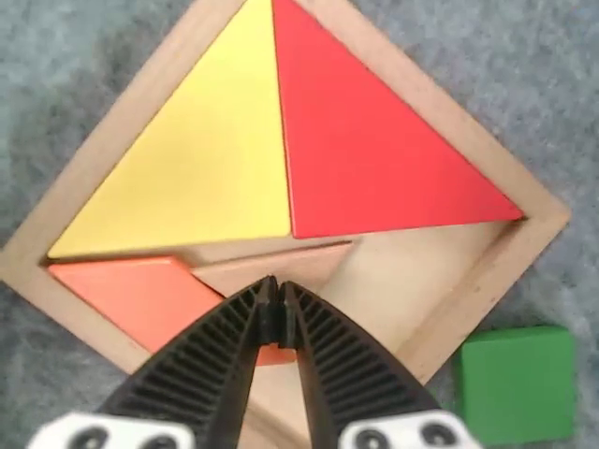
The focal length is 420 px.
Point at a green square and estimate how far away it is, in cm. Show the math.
Location: (517, 383)
Edge pixels: (457, 390), (574, 381)
Apparent size = √((574 − 457)² + (390 − 381)²) = 117 px
Real size ≈ 3.8 cm
Depth = focal length × real size ÷ apparent size = 420 × 3.8 ÷ 117 = 13.6 cm
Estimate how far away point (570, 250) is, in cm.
14.0
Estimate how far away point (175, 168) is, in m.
0.12
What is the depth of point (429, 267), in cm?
13.7
